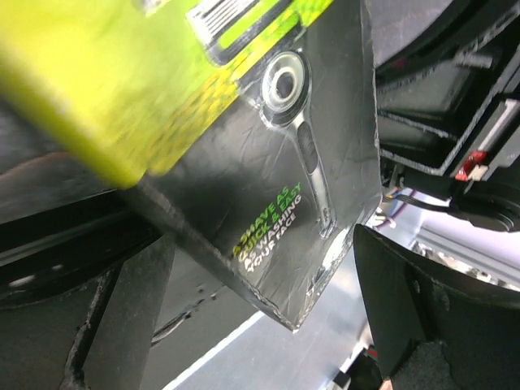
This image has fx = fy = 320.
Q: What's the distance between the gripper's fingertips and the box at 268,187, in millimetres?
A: Estimated at 49mm.
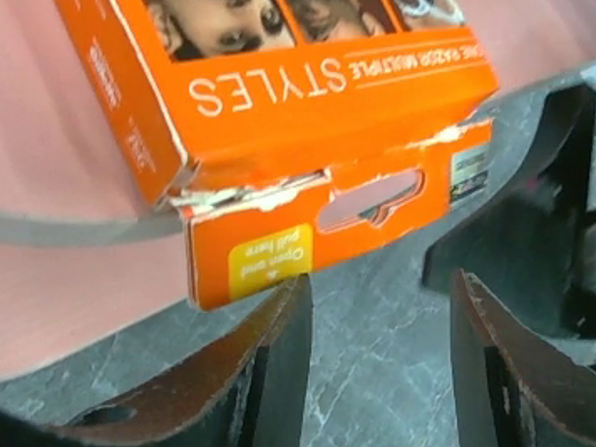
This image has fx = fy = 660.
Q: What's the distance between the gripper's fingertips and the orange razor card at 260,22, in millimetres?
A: Estimated at 63mm.
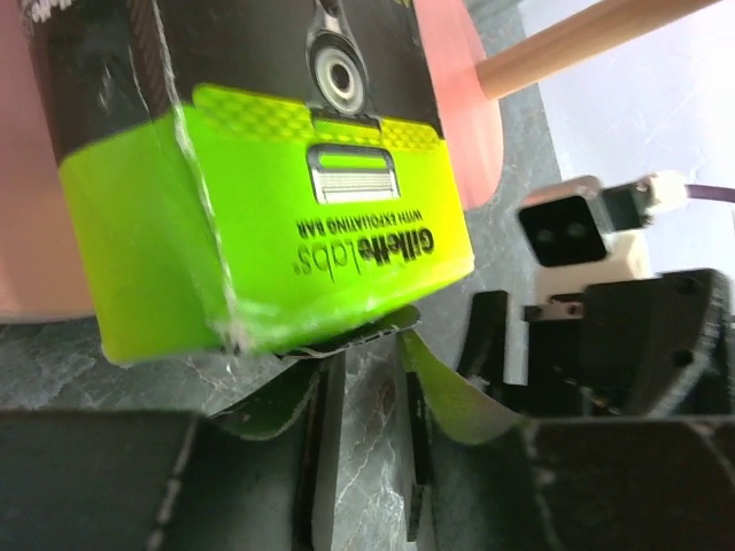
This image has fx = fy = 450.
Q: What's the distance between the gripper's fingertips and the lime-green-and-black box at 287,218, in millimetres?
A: Estimated at 69mm.
